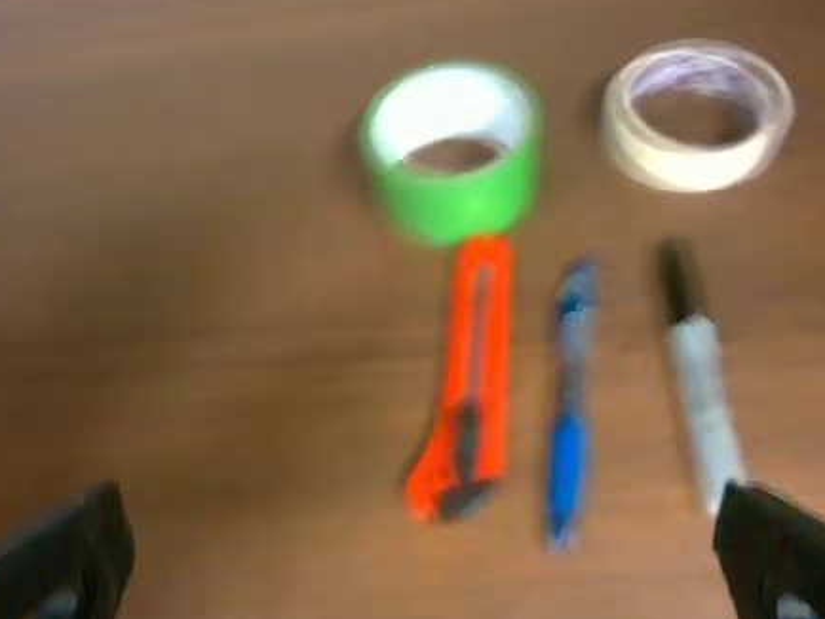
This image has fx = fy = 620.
Image-frame vertical shift to point the jaws at the tape roll seen at (460, 99): Up.
fingertips → the pen seen at (692, 329): 9.4 inches.
the tape roll seen at (460, 99) left-right relation to gripper: Right.
the tape roll seen at (460, 99) distance along gripper axis: 11.6 inches.
